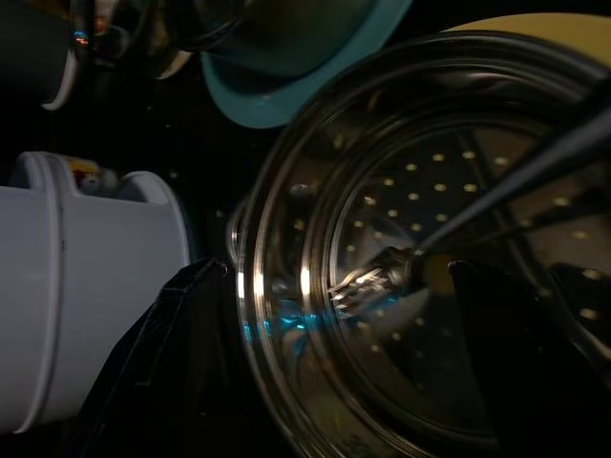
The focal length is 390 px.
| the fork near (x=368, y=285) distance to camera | 20.7 cm |
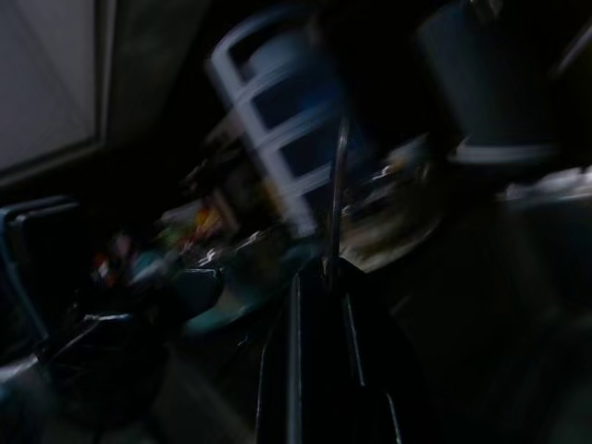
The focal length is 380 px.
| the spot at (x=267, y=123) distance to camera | 74.1 cm |
